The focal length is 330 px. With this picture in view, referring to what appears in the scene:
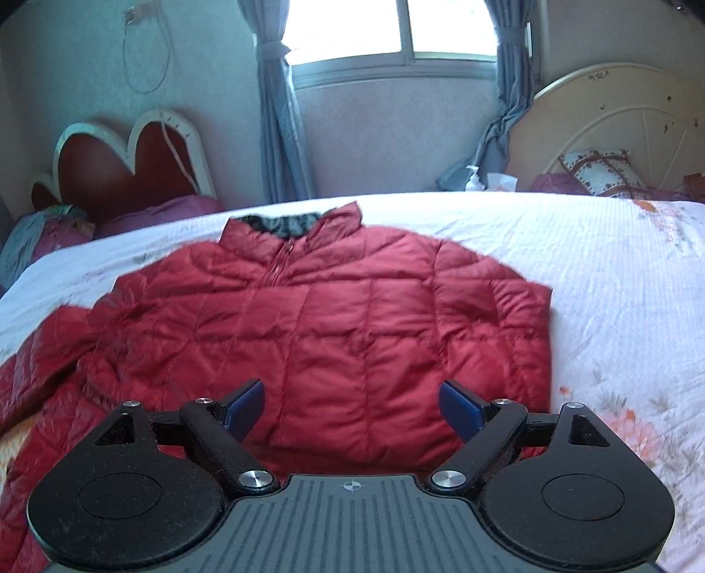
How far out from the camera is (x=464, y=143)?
1.125m

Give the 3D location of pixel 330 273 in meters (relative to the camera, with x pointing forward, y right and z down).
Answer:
(0.305, -0.023, -0.031)

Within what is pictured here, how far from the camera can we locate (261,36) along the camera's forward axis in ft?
2.594

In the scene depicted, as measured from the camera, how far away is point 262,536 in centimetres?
4.3

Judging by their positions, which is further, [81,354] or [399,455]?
[81,354]

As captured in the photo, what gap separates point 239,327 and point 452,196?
0.355 meters

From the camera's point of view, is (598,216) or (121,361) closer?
(121,361)

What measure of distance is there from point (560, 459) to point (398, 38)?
4.420ft

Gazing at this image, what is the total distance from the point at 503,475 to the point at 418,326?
0.181 metres

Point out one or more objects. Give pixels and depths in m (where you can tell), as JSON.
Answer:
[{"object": "white floral bed sheet", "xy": [617, 287], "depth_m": 0.273}, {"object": "patterned pillow", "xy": [599, 170], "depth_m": 0.924}, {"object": "cream headboard", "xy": [617, 115]}, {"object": "red quilted jacket", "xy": [335, 326], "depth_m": 0.243}, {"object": "red heart-shaped headboard", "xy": [128, 163], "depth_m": 1.179}]

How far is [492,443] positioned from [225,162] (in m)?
1.459

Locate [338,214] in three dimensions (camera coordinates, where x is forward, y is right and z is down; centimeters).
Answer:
(38.3, -2.0, -10.9)

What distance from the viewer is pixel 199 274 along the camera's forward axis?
1.110 ft

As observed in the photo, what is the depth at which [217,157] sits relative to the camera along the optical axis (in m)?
1.225

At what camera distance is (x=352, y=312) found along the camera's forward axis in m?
0.253

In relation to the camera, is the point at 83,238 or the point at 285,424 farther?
the point at 83,238

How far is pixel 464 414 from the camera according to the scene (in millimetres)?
110

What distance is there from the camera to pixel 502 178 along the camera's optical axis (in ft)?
3.299
